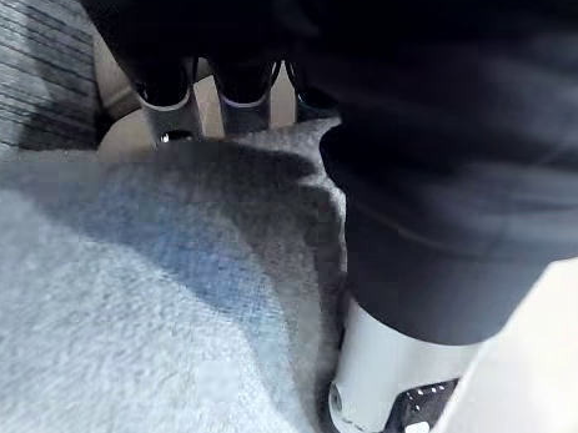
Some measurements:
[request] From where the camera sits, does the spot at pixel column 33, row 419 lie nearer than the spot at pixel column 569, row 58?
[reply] no
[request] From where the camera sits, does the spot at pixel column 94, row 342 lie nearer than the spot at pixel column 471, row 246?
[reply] no
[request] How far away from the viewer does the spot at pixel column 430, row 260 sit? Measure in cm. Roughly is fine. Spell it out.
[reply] seven centimetres
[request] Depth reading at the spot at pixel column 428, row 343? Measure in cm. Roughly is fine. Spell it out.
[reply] eight centimetres
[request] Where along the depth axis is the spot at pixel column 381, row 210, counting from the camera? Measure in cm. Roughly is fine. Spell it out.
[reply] eight centimetres
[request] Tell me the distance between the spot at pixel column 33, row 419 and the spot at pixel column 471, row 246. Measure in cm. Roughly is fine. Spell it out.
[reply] nine centimetres
